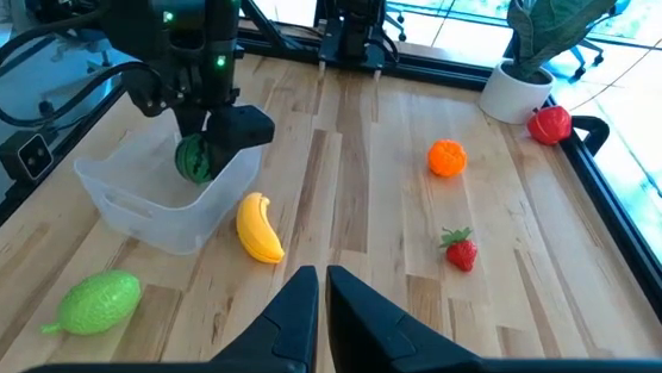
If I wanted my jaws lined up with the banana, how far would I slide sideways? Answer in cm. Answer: left: 4
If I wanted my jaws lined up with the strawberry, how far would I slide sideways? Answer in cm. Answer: right: 19
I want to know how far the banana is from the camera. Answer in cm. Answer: 41
